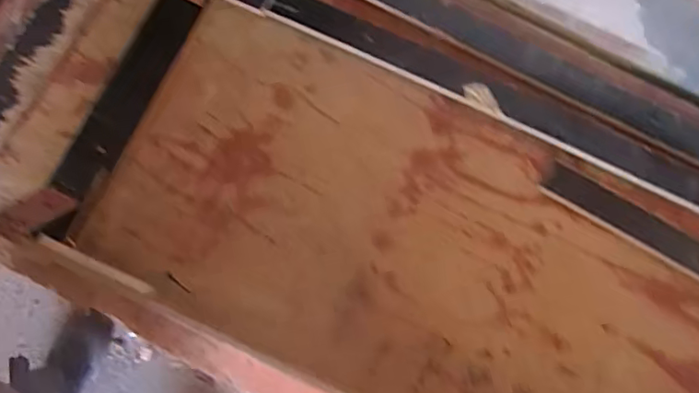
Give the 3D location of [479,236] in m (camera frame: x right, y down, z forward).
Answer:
(0.207, 0.067, 0.927)

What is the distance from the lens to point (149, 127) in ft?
2.812

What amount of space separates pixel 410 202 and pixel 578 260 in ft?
0.936

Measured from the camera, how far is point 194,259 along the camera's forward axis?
2.748ft

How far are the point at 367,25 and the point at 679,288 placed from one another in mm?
668

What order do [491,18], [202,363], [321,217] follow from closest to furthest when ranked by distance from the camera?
[202,363] → [321,217] → [491,18]

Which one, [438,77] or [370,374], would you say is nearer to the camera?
[370,374]

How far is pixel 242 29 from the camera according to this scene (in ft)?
3.086

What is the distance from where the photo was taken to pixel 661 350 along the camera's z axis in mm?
917

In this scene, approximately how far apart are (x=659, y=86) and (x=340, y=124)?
0.594 metres

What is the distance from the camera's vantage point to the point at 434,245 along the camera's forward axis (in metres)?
0.908

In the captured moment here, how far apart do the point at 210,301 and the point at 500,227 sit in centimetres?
47.9

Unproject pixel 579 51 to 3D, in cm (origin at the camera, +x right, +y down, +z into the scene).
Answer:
(40.9, -26.0, 105.5)

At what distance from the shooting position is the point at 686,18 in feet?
3.052

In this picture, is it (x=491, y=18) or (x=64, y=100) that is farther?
(x=491, y=18)

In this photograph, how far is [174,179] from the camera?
861 mm

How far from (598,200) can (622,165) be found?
77mm

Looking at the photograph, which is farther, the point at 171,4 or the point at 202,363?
the point at 171,4

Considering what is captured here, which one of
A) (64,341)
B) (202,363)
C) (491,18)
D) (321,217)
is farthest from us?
(64,341)

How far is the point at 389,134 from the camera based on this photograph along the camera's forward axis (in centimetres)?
94.7

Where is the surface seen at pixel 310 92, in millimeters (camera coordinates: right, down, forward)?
(-68, -174, 942)

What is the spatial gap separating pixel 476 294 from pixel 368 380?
0.224 meters

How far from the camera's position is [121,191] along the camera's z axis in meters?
0.829
